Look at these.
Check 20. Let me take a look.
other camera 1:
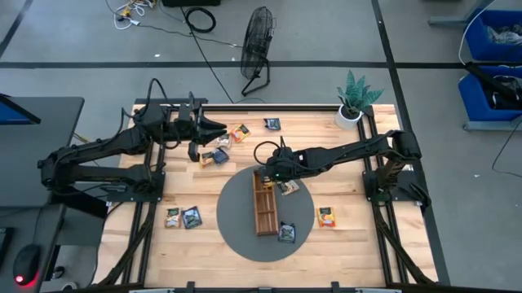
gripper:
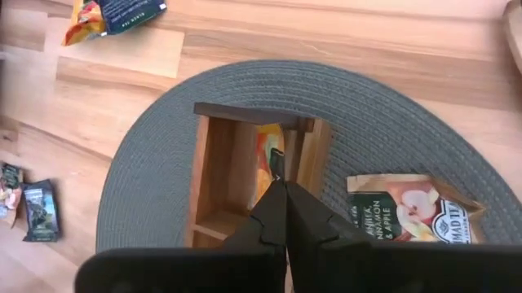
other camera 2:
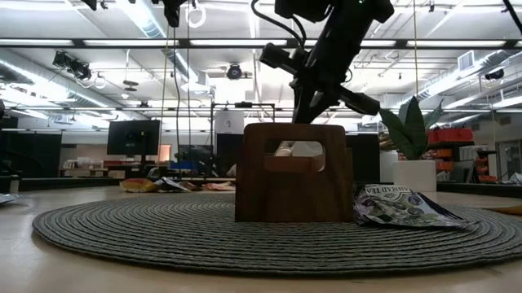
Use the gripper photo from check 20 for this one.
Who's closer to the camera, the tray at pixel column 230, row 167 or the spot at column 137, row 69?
tray at pixel column 230, row 167
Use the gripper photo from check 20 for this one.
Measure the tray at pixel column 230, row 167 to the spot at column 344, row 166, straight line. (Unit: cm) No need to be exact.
8
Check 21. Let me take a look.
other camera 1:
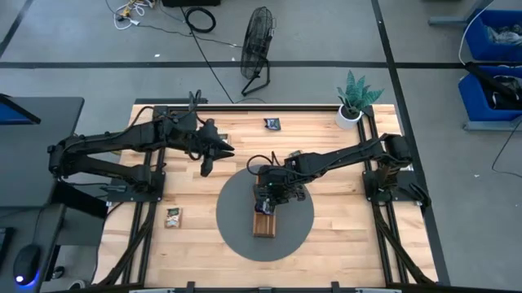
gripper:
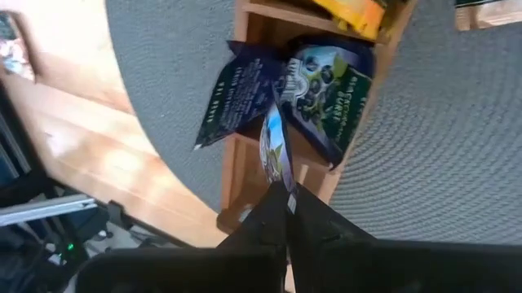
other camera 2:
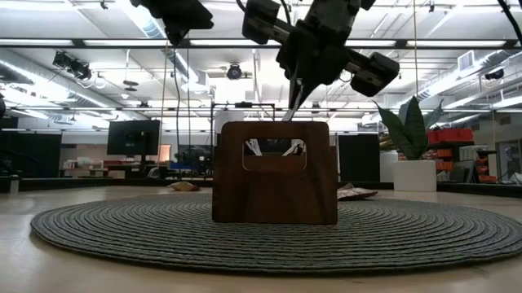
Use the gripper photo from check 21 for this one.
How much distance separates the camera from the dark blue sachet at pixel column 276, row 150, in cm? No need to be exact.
11
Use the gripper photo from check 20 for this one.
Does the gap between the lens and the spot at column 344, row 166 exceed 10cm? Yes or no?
yes
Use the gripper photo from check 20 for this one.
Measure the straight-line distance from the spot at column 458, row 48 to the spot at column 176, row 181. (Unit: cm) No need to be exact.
23
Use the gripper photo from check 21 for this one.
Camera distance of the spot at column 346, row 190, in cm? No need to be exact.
22
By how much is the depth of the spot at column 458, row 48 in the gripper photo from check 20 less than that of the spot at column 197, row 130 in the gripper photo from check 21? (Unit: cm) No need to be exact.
9
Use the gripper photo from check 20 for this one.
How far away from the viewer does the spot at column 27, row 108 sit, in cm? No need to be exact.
33
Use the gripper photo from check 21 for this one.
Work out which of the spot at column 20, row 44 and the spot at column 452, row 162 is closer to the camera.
spot at column 452, row 162
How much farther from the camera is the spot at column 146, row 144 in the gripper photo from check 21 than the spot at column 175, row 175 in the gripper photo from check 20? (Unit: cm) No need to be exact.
6
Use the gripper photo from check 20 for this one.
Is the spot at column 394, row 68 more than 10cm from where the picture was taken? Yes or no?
yes
